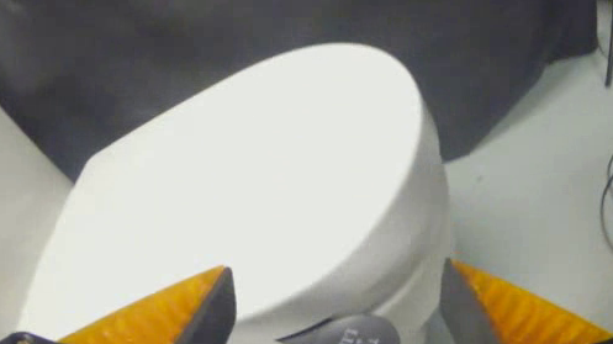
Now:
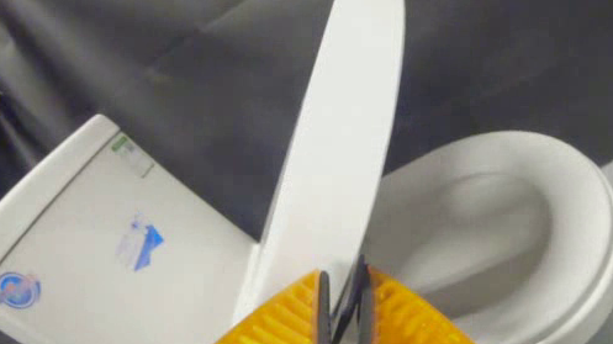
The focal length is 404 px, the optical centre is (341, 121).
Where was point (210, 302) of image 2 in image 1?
[6, 243]
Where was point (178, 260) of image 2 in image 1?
out of view
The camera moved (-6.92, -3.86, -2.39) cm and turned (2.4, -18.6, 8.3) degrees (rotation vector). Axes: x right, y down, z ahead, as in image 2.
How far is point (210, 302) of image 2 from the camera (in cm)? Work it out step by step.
In image 1: (6, 243)
Lens distortion: too large to triangulate
Estimated depth ≈ 43.3 cm
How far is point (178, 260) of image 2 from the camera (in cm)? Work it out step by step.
In image 1: out of view, so can't triangulate
Estimated depth ≈ 44.0 cm
